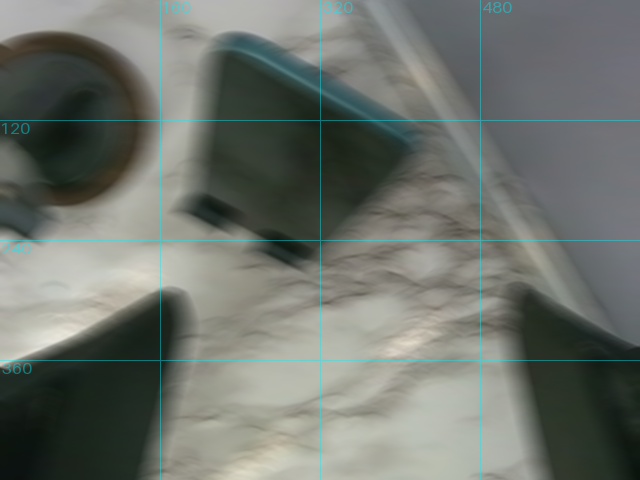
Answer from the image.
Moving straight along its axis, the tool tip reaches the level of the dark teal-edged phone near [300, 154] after 0.071 m.
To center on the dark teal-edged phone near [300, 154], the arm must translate left.
